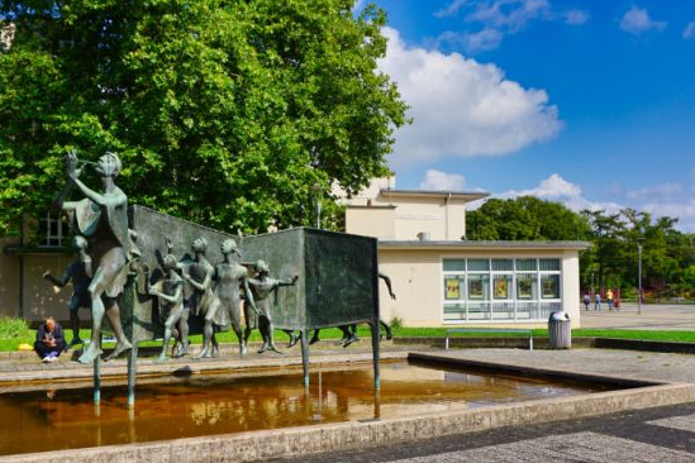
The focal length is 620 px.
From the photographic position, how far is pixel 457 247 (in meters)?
31.2

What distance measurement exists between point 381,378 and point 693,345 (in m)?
9.83

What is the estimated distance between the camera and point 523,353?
1718 centimetres

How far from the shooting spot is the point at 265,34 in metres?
23.9

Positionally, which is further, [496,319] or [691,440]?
[496,319]

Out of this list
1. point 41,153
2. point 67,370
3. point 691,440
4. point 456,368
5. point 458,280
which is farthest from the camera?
point 458,280

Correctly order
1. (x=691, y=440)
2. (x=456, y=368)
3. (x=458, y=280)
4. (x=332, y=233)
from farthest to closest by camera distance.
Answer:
(x=458, y=280), (x=456, y=368), (x=332, y=233), (x=691, y=440)

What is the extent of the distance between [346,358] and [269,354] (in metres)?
1.90

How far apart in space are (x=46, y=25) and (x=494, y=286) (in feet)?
76.6

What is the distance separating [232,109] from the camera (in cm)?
1981

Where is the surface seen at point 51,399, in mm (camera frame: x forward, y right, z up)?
(9371, -4669, -2642)

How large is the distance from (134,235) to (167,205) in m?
12.0

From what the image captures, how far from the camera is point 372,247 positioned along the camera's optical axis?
34.0 feet

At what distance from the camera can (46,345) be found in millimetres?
12771

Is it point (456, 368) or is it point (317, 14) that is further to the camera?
point (317, 14)

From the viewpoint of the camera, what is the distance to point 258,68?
20.9m

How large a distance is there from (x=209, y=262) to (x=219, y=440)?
3.62 meters

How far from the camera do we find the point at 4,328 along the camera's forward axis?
2036cm

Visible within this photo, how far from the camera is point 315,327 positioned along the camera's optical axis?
369 inches

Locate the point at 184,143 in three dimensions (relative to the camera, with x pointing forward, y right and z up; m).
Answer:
(20.55, -5.43, 2.91)

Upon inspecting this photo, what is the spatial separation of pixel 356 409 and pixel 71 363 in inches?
261

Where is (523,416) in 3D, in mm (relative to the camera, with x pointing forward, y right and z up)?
(8000, 2233, -2369)

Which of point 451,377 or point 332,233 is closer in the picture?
point 332,233
